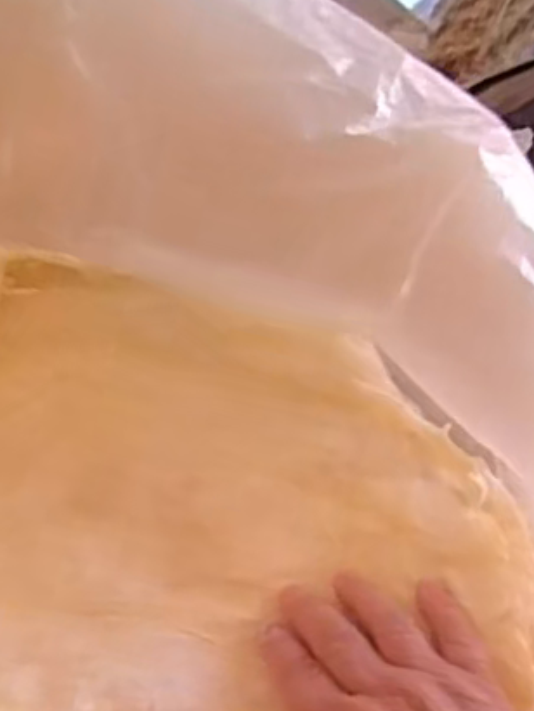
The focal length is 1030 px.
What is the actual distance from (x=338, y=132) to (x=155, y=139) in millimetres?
99

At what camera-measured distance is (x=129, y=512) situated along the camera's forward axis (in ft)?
1.630

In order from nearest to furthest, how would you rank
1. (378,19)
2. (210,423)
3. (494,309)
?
(494,309), (210,423), (378,19)

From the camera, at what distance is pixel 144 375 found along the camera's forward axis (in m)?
0.549

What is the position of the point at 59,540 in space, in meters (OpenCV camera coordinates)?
(-0.100, 0.089, 0.489)

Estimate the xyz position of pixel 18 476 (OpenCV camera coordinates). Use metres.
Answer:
(-0.124, 0.060, 0.511)

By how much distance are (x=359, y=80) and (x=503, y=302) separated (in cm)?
12.3

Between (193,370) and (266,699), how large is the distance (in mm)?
188

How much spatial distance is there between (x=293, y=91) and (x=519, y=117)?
0.423 meters

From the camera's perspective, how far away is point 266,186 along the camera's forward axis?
0.497 m

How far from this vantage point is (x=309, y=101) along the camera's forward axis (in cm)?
48.5

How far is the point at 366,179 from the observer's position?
47.6 centimetres

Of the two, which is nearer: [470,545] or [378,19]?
[470,545]

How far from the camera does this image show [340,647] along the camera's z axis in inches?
16.49

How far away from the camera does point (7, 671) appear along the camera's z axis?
43.2 centimetres

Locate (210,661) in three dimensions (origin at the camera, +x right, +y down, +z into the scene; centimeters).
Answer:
(-2.5, 13.5, 44.2)

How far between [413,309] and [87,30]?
216 millimetres

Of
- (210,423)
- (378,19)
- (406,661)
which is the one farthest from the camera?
(378,19)

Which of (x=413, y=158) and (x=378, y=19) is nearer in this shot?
(x=413, y=158)

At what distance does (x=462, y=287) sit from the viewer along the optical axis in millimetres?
457

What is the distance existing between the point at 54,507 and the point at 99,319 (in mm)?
118

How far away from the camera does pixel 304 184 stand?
0.487 metres

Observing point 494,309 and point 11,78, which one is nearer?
point 494,309
